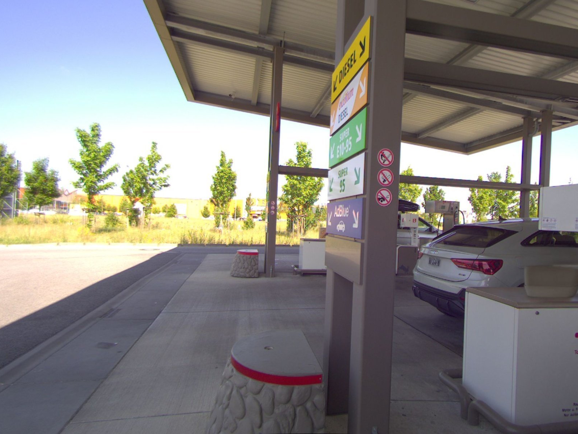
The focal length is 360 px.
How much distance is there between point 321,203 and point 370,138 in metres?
1.00

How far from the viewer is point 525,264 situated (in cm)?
258

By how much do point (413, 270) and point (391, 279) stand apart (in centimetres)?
348

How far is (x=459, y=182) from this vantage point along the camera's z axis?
1045cm

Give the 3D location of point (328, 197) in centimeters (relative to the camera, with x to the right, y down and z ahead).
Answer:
(31, -15, 276)

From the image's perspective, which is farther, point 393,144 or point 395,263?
point 395,263

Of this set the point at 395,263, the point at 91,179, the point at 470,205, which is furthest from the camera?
the point at 470,205

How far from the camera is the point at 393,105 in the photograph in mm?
2006

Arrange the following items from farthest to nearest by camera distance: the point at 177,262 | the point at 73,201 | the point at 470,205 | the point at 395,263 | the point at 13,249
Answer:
1. the point at 73,201
2. the point at 470,205
3. the point at 13,249
4. the point at 177,262
5. the point at 395,263

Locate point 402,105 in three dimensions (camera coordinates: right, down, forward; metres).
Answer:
(0.65, -0.61, 1.98)

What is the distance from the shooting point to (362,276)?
343 inches

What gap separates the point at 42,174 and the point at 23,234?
38.3 feet

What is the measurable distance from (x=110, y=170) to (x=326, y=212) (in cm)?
2261

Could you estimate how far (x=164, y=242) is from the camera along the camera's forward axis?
1804cm

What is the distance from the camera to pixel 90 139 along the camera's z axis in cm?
2222

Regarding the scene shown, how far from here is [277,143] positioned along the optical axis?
29.3 ft

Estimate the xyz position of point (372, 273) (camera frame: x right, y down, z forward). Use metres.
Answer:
(2.24, 1.44, 9.28)

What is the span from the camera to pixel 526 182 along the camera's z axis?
1002cm

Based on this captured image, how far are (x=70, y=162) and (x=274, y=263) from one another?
685 inches

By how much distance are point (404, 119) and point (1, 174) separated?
2909 centimetres

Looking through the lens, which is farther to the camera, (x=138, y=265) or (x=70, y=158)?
(x=70, y=158)

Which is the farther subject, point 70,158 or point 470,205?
point 470,205

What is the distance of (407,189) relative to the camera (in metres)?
25.1
